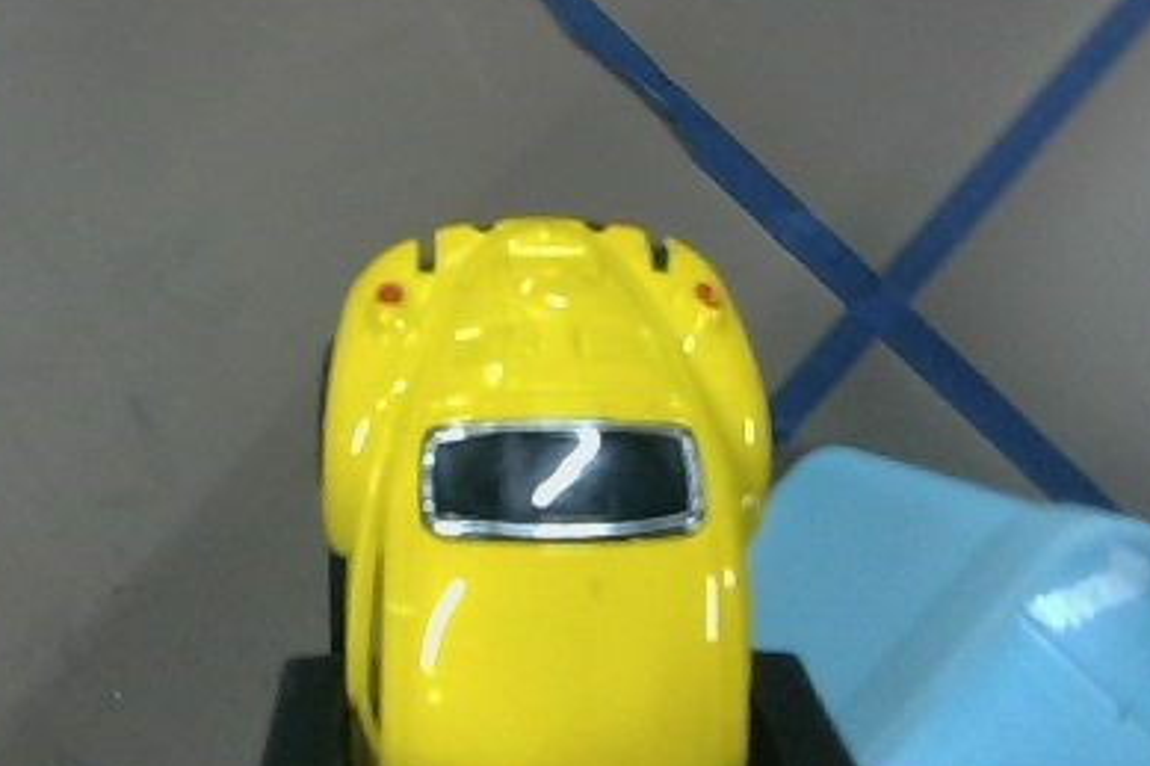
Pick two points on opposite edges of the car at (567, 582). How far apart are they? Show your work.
Physical size: about 4.2 cm
Endpoints: (335, 582), (746, 582)
Apparent size = 746 - 335 = 411 px
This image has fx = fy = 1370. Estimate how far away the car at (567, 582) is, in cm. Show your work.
Depth = focal length * physical size / apparent size = 1370 * 4.2 / 411 = 14.0 cm
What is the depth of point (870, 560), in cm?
25.5
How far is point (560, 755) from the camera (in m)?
0.130
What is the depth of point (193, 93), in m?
0.283
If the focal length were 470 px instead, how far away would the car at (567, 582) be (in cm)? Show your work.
Depth = focal length * physical size / apparent size = 470 * 4.2 / 411 = 4.8 cm
